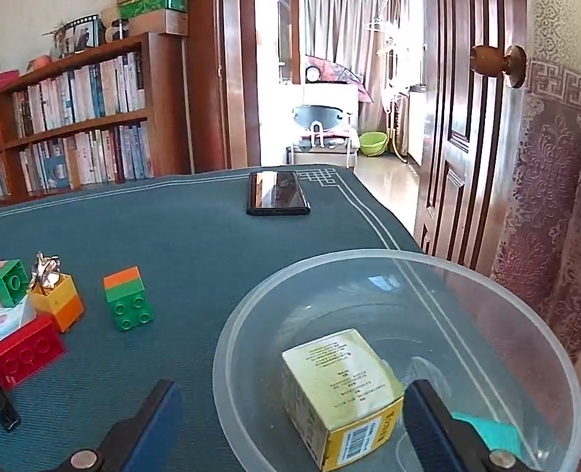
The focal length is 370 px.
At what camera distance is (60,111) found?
46.07 inches

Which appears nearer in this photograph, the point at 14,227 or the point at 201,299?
the point at 201,299

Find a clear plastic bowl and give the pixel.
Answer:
(239, 312)

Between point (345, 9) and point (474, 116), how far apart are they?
14.405ft

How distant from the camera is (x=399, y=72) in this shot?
402.8 cm

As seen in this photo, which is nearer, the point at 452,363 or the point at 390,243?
the point at 452,363

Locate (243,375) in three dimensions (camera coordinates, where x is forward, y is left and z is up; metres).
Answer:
(0.189, 0.026, -0.075)

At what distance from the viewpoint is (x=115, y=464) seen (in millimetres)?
63

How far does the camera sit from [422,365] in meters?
0.225

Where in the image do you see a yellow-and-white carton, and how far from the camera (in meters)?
(341, 394), 0.151 meters

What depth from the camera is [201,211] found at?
0.467 metres

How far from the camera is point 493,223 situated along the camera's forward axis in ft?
1.890

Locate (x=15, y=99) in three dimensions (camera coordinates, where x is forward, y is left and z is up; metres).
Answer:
(1.163, 1.165, 0.643)

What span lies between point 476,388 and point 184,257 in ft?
0.961

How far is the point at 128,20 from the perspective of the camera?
99.4 centimetres

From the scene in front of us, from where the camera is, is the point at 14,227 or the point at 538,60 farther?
the point at 14,227

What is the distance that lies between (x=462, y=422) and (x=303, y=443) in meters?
0.118

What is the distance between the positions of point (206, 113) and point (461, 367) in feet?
4.119

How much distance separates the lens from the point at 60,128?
1.154 meters
